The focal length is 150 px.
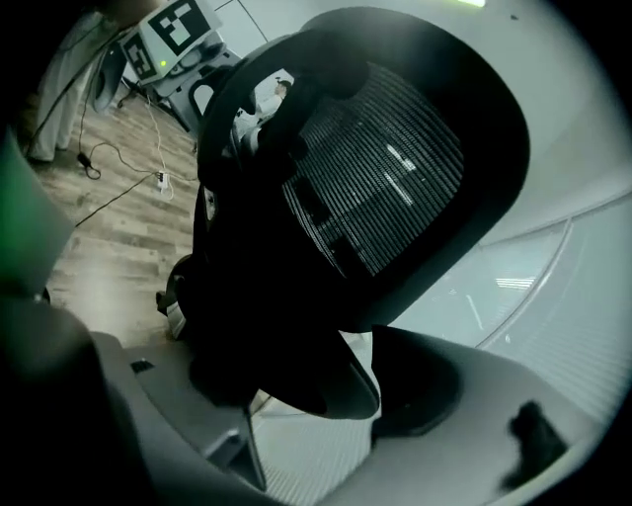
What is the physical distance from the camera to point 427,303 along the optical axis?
1.111 metres

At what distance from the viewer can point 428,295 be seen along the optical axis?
1221 mm
